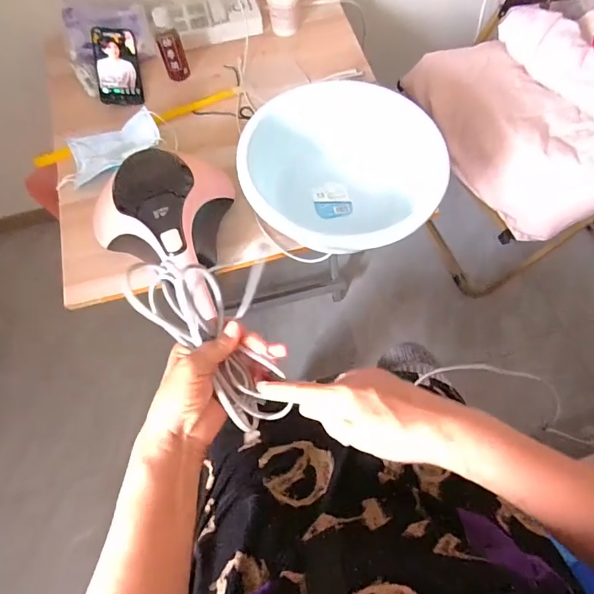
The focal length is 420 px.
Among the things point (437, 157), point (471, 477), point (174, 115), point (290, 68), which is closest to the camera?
point (471, 477)

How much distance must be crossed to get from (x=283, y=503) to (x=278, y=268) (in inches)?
29.31

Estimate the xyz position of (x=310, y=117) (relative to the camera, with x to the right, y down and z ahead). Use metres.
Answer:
(0.020, -0.273, 0.635)

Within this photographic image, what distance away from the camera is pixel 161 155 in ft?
1.896

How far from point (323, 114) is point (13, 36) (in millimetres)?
1222

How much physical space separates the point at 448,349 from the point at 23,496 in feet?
3.980

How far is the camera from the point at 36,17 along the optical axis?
50.02 inches

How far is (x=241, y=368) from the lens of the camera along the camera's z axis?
0.405 metres

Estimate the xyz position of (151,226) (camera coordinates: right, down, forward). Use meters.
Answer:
(-0.185, -0.089, 0.530)

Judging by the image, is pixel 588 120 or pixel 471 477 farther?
pixel 588 120

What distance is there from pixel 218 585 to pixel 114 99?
0.800 metres

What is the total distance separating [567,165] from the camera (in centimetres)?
74.7

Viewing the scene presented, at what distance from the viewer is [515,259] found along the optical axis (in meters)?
1.234

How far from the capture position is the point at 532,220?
0.785 m

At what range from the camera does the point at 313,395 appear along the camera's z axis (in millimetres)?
360

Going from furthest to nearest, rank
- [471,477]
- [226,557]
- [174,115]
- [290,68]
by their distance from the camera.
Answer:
[290,68], [174,115], [226,557], [471,477]

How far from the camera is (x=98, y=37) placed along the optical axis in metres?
0.795

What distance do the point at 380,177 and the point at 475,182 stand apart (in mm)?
298

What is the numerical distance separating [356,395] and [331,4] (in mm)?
830

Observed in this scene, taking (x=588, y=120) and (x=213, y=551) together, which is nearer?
(x=213, y=551)

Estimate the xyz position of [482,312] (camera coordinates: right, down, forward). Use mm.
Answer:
(541, 45, 1214)

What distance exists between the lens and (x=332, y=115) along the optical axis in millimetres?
635

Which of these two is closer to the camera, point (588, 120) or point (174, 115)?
point (174, 115)
